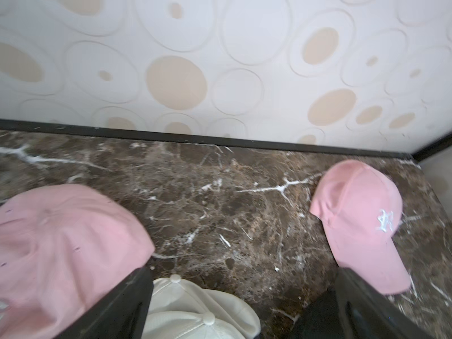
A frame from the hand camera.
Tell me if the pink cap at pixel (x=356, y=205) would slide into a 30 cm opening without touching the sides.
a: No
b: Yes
b
